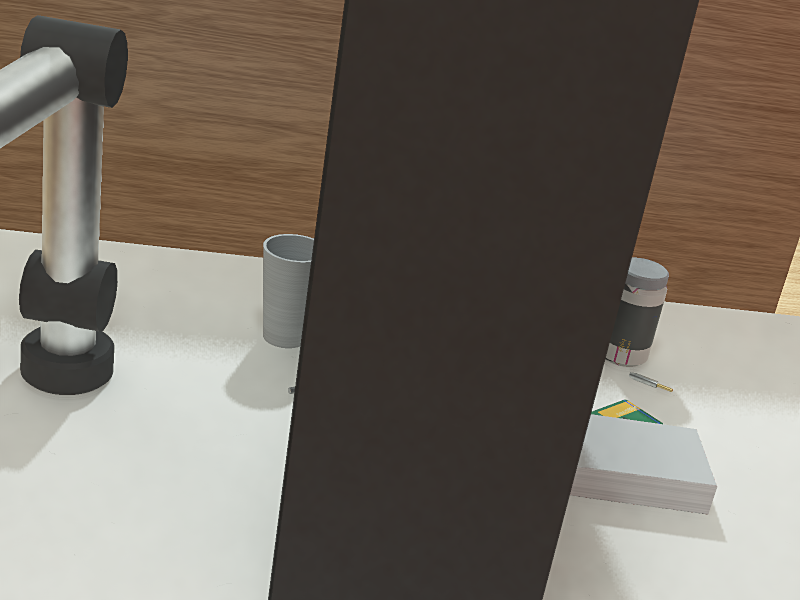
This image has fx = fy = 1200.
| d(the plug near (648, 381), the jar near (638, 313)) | 7.6 cm |
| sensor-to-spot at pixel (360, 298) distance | 77.1 cm |
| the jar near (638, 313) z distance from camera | 132.6 cm |
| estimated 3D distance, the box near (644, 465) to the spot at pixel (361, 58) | 57.4 cm |
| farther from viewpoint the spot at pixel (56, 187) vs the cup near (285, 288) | The cup near (285, 288) |
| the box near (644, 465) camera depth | 112.5 cm |
